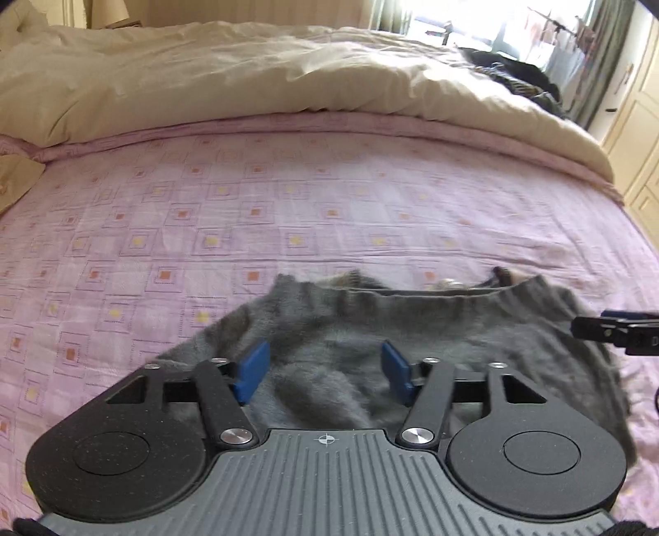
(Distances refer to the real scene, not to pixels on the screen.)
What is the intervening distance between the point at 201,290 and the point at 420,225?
0.796 ft

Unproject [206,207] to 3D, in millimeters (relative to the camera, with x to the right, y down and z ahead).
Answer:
(-133, -75, 319)

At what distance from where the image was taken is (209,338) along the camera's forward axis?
0.697 feet

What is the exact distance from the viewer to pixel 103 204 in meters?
0.305

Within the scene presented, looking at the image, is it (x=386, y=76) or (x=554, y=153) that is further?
(x=554, y=153)

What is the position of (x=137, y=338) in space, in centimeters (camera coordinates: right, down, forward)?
(-15.2, 5.1, 21.1)

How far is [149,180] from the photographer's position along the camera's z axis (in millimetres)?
340

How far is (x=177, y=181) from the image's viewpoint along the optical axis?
0.342 metres

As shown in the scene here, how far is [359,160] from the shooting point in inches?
16.32

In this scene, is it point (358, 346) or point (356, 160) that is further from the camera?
point (356, 160)

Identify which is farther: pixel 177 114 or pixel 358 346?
pixel 177 114

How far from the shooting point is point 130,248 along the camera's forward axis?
0.882ft

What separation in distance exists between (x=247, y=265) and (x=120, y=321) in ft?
0.418

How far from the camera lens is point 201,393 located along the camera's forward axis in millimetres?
77

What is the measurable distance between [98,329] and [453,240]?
372 millimetres

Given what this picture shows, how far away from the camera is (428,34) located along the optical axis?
59.29 inches

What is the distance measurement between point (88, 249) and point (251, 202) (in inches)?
7.73

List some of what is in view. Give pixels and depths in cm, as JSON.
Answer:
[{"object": "cream duvet", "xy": [248, 82], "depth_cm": 38.7}, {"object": "pink patterned bedsheet", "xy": [248, 213], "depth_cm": 31.9}, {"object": "small grey knitted sweater", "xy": [412, 330], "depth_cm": 24.1}]
